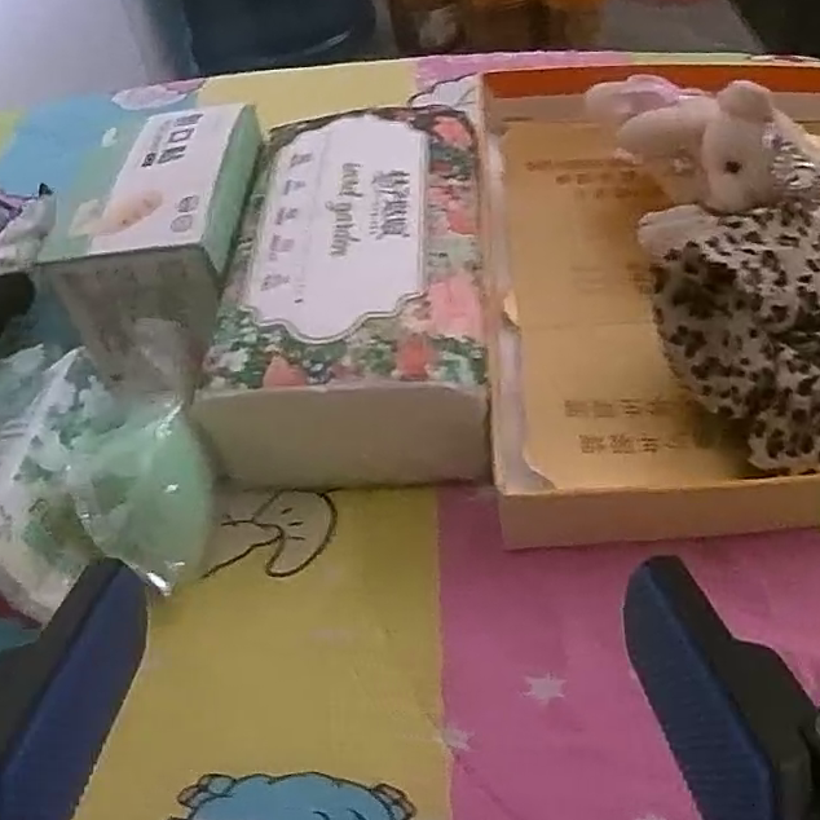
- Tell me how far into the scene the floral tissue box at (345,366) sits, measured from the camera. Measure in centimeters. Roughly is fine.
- 22 centimeters
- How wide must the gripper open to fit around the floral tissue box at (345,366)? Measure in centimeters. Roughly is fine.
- 8 centimeters
